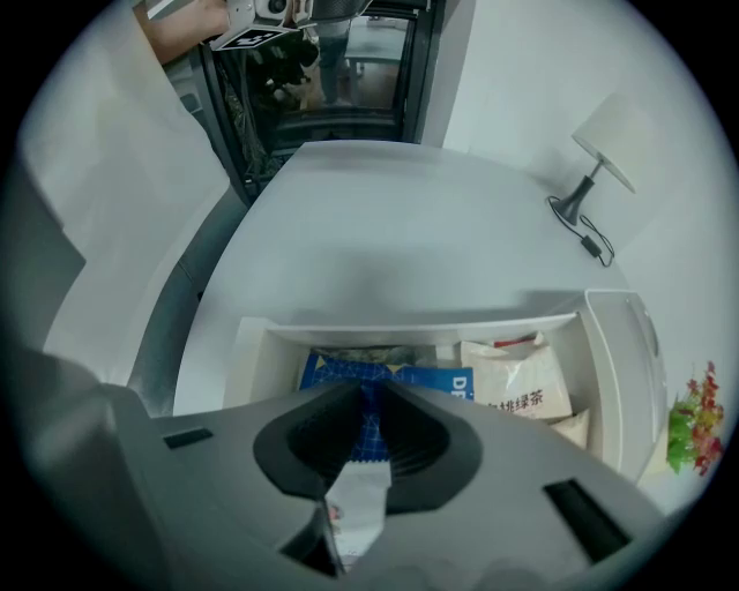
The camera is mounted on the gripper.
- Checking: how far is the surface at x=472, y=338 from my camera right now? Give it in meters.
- I'd estimate 0.100 meters.
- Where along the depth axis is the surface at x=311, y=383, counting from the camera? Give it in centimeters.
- That's 11.2 centimeters.
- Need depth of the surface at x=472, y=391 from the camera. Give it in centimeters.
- Close to 8.8 centimeters.
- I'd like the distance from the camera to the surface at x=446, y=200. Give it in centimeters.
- It's roughly 25.9 centimeters from the lens.
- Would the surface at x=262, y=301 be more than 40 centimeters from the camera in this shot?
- No.
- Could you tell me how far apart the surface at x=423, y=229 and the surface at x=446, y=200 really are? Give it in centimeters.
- Somewhere around 10.1 centimeters.
